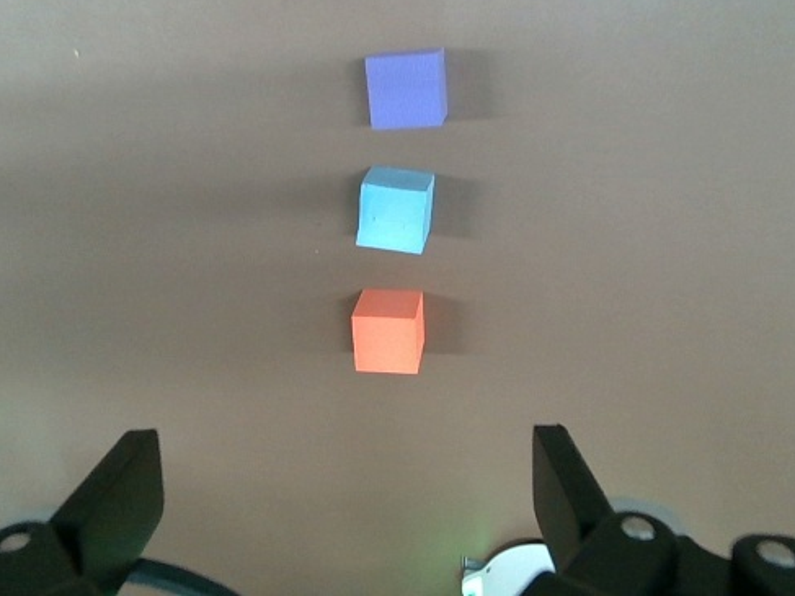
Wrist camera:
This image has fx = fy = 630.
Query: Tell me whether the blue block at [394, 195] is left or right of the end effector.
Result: Right
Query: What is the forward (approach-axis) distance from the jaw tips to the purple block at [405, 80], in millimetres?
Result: Around 378 mm
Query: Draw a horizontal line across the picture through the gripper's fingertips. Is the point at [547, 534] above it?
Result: No
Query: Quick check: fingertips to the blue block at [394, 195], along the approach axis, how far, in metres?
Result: Around 0.397 m
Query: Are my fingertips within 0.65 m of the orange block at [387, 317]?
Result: Yes
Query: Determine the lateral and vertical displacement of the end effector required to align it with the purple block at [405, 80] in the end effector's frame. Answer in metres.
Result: 0.028 m to the right and 0.121 m up
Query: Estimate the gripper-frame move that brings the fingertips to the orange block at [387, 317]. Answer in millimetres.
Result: 13 mm to the right, 96 mm down and 431 mm forward
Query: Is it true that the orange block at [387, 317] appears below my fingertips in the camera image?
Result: No
